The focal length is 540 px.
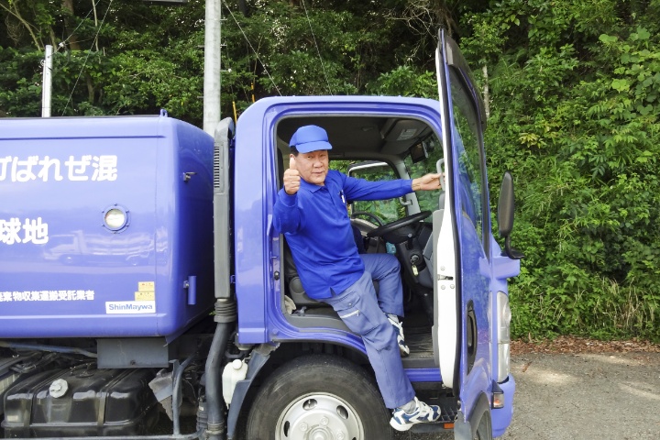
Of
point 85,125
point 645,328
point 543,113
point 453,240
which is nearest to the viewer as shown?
point 453,240

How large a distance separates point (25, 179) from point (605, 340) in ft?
19.8

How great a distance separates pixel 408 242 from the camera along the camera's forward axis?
11.6 feet

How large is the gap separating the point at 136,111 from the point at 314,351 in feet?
26.6

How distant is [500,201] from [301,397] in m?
1.55

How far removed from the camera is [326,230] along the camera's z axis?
299 cm

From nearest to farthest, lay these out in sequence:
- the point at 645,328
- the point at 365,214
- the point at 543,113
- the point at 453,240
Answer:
the point at 453,240 < the point at 365,214 < the point at 645,328 < the point at 543,113

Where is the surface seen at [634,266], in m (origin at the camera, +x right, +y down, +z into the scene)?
(3.54, 0.54, 6.28)

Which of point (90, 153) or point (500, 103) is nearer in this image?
point (90, 153)

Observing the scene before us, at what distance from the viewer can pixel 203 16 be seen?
10.7 m

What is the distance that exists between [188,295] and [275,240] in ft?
1.99

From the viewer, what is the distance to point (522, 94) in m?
8.04

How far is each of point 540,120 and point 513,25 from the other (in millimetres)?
2186

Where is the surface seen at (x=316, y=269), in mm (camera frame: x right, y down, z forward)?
(-73, 271, 2988)

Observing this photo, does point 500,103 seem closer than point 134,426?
No

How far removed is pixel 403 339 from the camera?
3.14m

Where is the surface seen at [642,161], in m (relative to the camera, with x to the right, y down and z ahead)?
(3.78, -0.71, 6.55)

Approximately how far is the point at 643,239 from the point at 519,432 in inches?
146

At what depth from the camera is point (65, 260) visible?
2.87m

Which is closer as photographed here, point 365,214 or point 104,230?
point 104,230

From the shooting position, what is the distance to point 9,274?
2.88 metres

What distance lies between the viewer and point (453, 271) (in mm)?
2555

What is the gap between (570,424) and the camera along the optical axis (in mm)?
4137
